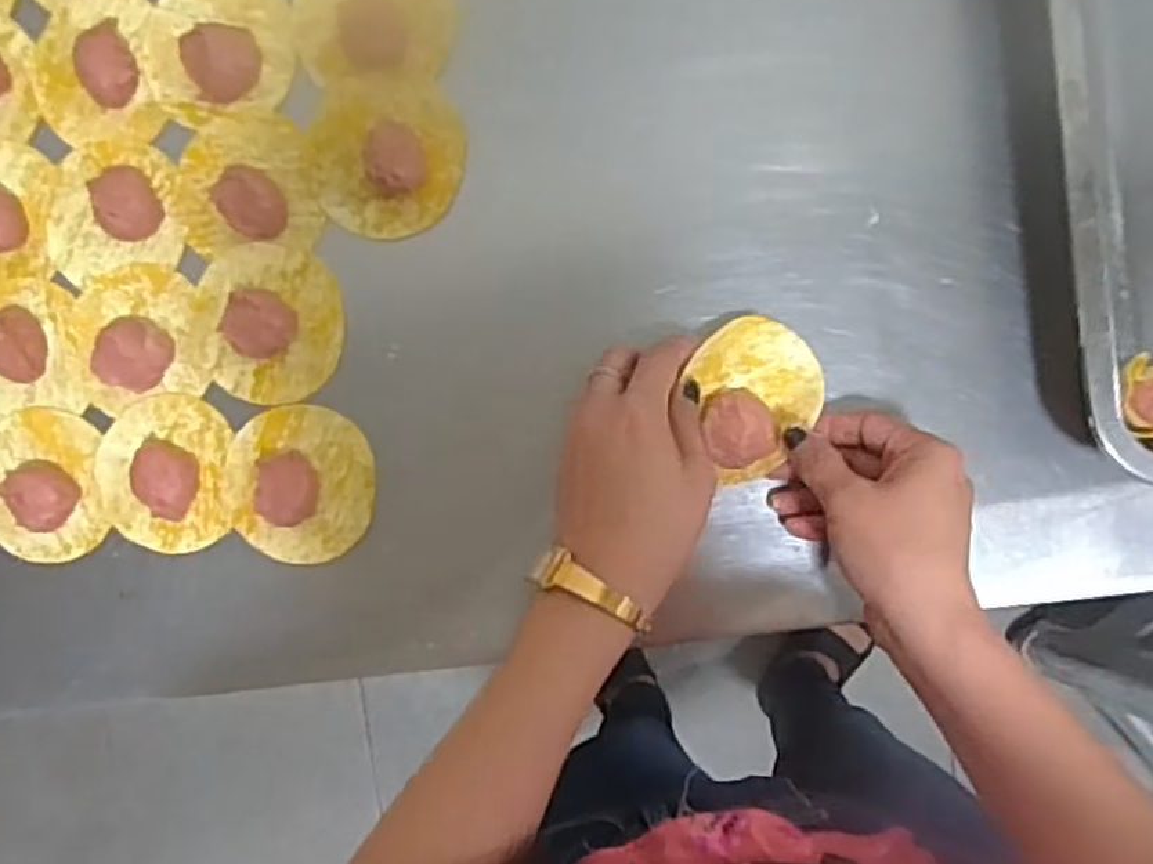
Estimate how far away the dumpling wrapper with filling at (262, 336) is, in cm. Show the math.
Endpoints: (268, 245), (268, 407)
Actual span ≈ 8.5 cm
Span in pixels = 407 - 245 = 162 px
Focal length ≈ 940 px
Distance from the camera = focal length × actual span / span in pixels = 940 × 8.5 / 162 = 49.3 cm
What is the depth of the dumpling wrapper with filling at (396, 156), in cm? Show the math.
Endpoints: (308, 153), (465, 153)
Actual span ≈ 7.9 cm
Span in pixels = 465 - 308 = 157 px
Distance from the camera = focal length × actual span / span in pixels = 940 × 7.9 / 157 = 47.3 cm
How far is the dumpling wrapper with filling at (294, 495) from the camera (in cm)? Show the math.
Endpoints: (302, 404), (302, 565)
Actual span ≈ 8.5 cm
Span in pixels = 565 - 404 = 161 px
Distance from the camera = focal length × actual span / span in pixels = 940 × 8.5 / 161 = 49.6 cm
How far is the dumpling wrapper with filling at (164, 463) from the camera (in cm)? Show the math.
Endpoints: (165, 391), (165, 555)
Actual span ≈ 8.7 cm
Span in pixels = 555 - 391 = 164 px
Distance from the camera = focal length × actual span / span in pixels = 940 × 8.7 / 164 = 49.9 cm
